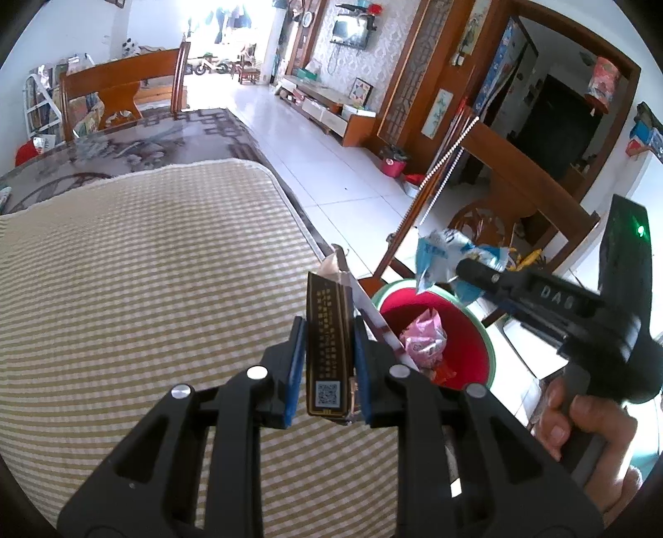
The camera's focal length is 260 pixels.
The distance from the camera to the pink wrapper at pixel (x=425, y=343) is 39.4 cm.
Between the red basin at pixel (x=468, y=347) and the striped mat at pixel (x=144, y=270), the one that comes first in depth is the striped mat.
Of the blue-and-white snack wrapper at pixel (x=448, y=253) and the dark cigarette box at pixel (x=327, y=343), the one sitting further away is the blue-and-white snack wrapper.
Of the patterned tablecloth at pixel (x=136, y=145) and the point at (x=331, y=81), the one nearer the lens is the patterned tablecloth at pixel (x=136, y=145).
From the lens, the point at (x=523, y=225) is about 226.1 cm away.
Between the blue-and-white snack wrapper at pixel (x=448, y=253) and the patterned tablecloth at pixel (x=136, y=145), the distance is 58.1 cm.
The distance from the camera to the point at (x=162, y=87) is 126.5 cm.
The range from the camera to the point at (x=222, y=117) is 52.5 cm.
